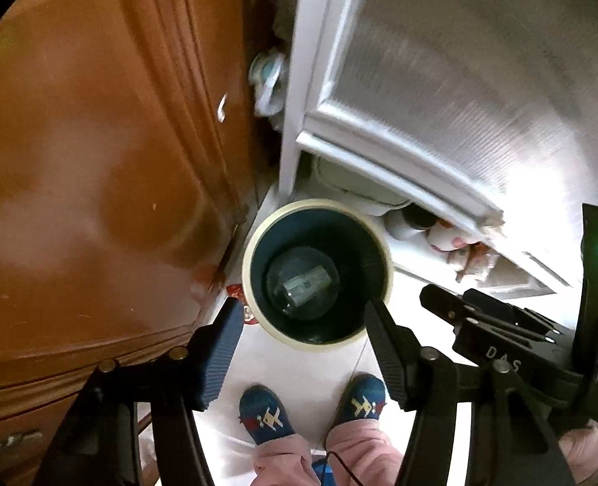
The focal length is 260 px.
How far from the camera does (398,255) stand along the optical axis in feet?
1.787

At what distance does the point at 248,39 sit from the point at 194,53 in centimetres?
6.8

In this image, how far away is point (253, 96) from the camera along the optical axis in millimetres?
248

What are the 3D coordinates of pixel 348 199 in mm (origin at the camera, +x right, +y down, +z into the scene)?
(77, -67, 401)

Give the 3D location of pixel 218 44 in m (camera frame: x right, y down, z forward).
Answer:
(-0.059, -0.140, 0.140)

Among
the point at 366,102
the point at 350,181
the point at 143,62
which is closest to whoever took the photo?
the point at 143,62

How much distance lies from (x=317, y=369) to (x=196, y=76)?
600 mm

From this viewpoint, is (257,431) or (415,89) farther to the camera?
(257,431)

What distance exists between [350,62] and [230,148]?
16.4 centimetres

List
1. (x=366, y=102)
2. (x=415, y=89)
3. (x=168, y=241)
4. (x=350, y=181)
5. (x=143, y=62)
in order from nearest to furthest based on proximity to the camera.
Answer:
1. (x=143, y=62)
2. (x=415, y=89)
3. (x=366, y=102)
4. (x=168, y=241)
5. (x=350, y=181)

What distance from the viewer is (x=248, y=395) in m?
0.511

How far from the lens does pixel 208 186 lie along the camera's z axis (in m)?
0.276

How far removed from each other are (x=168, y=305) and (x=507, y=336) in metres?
0.362

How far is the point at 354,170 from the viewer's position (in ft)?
0.837

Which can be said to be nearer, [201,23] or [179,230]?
[201,23]

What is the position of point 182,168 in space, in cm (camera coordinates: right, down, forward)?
(-10.1, -6.4, 20.3)

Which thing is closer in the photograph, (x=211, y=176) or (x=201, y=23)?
(x=201, y=23)

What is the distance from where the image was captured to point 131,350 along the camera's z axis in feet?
0.795

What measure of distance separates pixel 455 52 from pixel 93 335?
0.343 metres

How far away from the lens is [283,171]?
351 millimetres

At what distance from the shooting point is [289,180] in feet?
1.222

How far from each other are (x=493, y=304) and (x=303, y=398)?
514 millimetres

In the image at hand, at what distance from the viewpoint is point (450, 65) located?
124 mm
